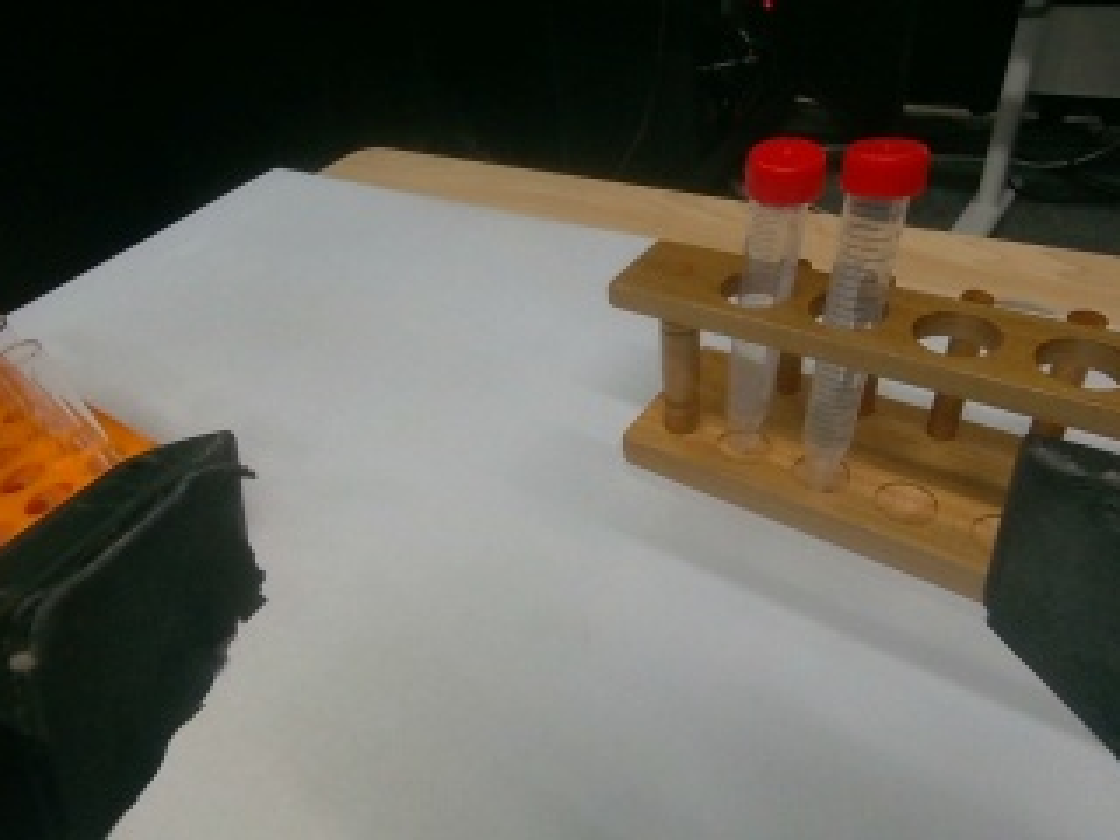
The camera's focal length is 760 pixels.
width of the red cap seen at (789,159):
20mm.
